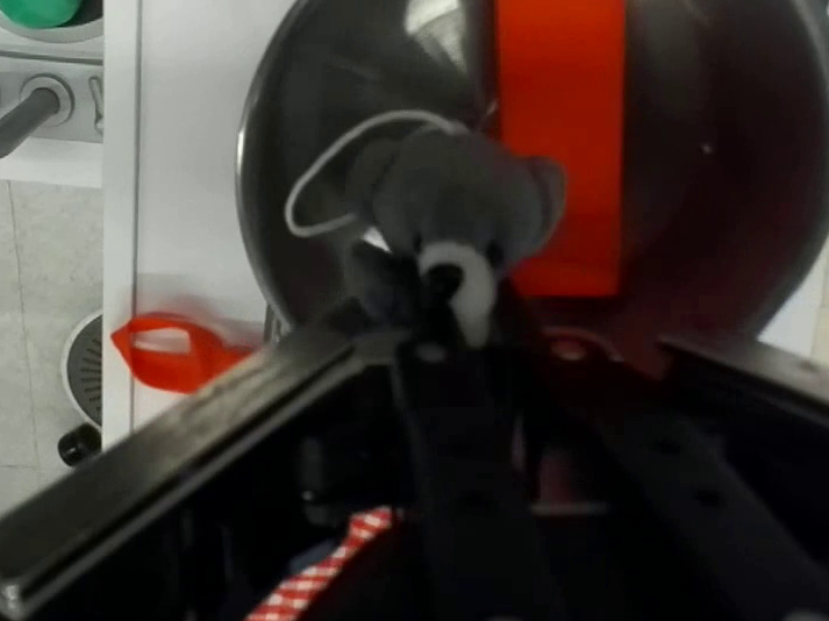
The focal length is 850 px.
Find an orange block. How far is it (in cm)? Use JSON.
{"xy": [564, 102], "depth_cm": 19.7}
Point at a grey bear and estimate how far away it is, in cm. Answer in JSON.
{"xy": [456, 188], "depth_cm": 15.2}
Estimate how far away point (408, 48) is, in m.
0.200
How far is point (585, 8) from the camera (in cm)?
19.0
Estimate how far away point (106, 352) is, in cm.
25.1
